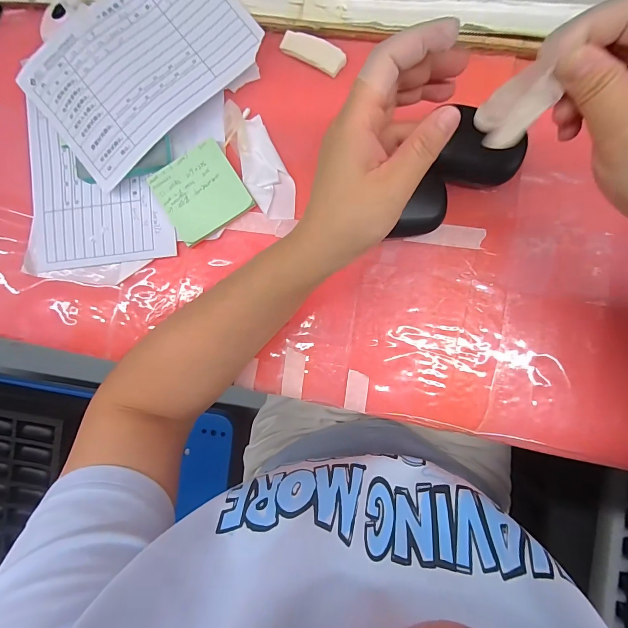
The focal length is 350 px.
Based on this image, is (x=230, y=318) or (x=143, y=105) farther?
(x=143, y=105)

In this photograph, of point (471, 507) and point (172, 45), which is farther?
point (172, 45)

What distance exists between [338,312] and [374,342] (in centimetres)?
4.4

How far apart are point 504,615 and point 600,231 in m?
0.31

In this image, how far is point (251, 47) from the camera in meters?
0.32

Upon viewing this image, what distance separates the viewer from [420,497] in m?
0.24

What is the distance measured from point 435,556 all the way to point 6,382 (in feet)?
4.57

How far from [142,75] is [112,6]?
0.251 ft

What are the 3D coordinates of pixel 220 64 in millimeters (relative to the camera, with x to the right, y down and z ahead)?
(-86, -231, 322)

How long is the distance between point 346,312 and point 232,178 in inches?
6.59

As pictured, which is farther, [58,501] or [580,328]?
[580,328]

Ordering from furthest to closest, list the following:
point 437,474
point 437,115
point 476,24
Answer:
point 476,24
point 437,474
point 437,115

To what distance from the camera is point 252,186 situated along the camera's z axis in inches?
13.02

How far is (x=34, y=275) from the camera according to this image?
0.35 metres

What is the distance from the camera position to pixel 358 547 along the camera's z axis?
0.21m

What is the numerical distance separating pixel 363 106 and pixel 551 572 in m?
0.26

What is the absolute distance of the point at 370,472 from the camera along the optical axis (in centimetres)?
25.2

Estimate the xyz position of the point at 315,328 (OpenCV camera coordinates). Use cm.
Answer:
(0.1, 1.4, 32.9)

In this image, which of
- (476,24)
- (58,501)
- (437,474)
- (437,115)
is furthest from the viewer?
(476,24)

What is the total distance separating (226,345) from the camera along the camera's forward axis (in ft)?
0.86

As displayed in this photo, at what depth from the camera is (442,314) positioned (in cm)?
31.9

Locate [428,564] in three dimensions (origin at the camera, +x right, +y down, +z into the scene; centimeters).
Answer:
(6.9, 15.0, 20.8)

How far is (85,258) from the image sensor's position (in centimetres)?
34.7
